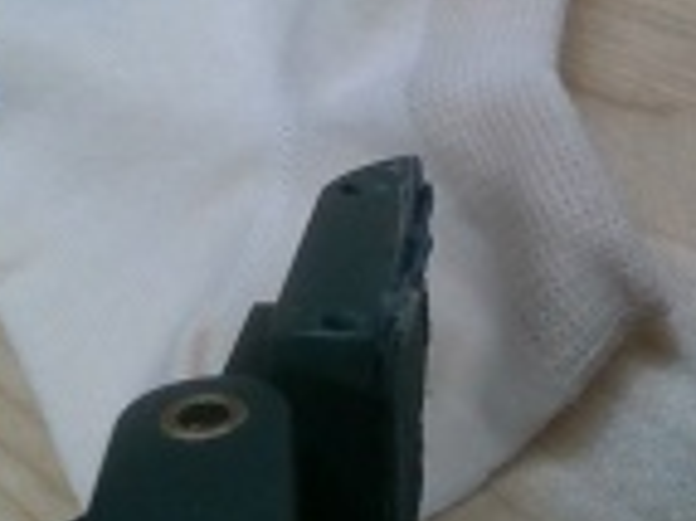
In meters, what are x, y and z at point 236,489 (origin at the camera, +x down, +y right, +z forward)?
(0.013, -0.006, 0.064)

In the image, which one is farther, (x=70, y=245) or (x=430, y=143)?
(x=70, y=245)

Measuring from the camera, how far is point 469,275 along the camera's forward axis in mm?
105

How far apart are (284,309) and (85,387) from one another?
67mm

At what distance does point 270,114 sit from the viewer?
13.5cm

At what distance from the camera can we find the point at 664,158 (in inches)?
4.88

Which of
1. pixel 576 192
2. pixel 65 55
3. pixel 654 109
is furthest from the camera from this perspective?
pixel 65 55

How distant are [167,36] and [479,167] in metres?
0.064

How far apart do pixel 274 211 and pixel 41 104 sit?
0.051 m

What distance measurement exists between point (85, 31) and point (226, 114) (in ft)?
0.093

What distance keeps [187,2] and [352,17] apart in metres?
0.034

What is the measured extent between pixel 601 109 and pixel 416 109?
0.087ft

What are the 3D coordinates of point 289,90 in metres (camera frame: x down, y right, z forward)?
(-0.021, -0.007, 0.133)

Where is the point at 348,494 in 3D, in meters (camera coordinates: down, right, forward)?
(0.016, 0.000, 0.075)

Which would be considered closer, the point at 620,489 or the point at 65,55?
the point at 620,489

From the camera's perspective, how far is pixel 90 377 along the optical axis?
0.137 meters

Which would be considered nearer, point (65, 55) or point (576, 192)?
point (576, 192)

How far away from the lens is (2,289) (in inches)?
5.76

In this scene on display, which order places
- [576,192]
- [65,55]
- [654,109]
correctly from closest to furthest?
[576,192], [654,109], [65,55]

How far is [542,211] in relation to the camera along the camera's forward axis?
0.100 meters

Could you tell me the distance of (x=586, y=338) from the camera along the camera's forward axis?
11.1 cm

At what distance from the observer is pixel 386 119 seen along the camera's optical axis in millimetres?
120

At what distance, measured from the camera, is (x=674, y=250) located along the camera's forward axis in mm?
108
